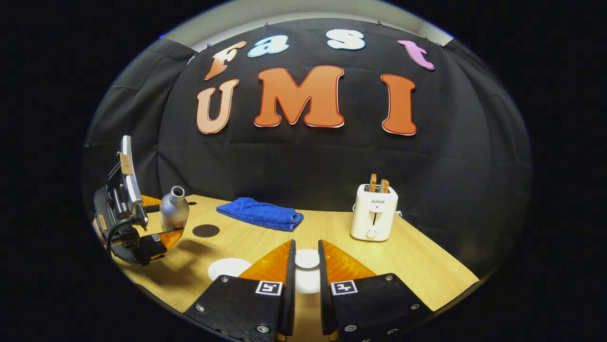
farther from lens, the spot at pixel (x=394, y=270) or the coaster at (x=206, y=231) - the coaster at (x=206, y=231)
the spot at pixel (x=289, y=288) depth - 6.9 centimetres
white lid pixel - (x=307, y=258)
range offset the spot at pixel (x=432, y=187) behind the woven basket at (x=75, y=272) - no woven basket in view
